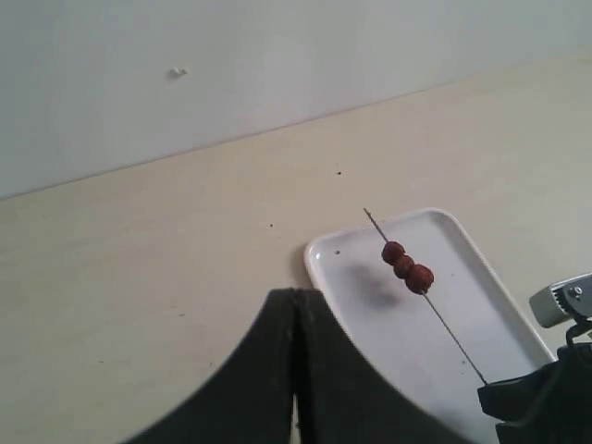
**Quick one: depth of pixel column 315, row 95?**
It's roughly 64.5 cm from the lens.

**Does pixel column 159, row 253 or pixel column 525, row 363 sit farther from the camera?**
The farther one is pixel column 159, row 253.

**how far away is pixel column 542, row 414 from the camera in this shot**
It's about 29.0 cm away.

**Looking at this photo, is pixel column 414, row 378 farther from the camera than pixel column 24, row 193?**
no

**Work out how far pixel column 539, row 409 is from the camera's viewpoint.**
Maybe 29.2 cm.

**Checking: how far is pixel column 539, row 409 from pixel column 414, row 378?**
About 15.6 cm.

**I'd like to know the distance between pixel column 24, row 193 and pixel column 159, row 253.**
My estimate is 20.0 cm.

